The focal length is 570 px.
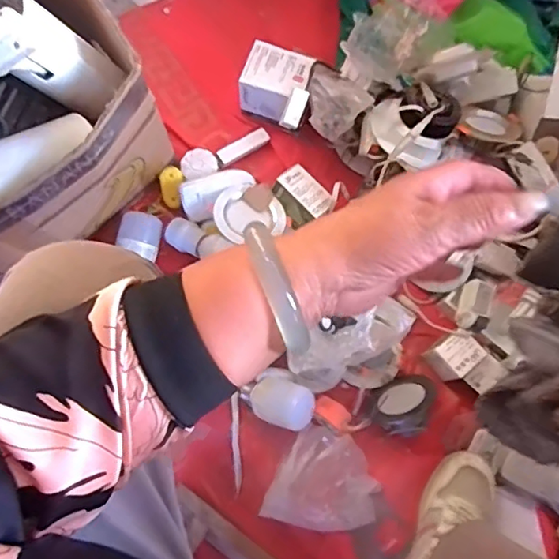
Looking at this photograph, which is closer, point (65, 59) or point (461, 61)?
point (65, 59)

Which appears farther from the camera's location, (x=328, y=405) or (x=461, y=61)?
(x=328, y=405)

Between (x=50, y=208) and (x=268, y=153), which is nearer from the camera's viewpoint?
(x=50, y=208)

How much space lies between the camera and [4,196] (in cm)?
57.1

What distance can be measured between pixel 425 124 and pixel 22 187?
48.5 cm

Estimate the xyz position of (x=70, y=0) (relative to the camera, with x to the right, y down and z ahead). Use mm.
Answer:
(-233, -312, 639)

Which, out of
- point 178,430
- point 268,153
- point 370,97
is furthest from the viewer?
point 268,153

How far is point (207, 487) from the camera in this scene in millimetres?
778

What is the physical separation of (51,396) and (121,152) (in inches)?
17.84

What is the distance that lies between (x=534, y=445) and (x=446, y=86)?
0.58m

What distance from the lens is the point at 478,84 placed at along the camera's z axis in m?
0.80

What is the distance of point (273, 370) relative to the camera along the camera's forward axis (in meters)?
0.79

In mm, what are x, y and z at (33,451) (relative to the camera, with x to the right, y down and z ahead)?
(-117, 82, 273)

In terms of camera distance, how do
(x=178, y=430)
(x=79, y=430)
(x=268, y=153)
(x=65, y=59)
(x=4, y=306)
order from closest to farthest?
(x=79, y=430), (x=178, y=430), (x=4, y=306), (x=65, y=59), (x=268, y=153)

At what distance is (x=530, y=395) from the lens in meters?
0.32

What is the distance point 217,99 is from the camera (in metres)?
0.88

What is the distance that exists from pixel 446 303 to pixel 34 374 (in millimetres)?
643

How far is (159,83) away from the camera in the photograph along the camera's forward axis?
2.940ft

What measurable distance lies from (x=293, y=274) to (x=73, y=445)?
0.14 m

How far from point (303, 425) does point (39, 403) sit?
50.6 cm

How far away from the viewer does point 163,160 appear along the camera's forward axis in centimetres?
81.6

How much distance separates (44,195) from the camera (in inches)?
23.88

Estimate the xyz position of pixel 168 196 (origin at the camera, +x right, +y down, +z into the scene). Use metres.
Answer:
(-0.163, -0.122, 0.840)
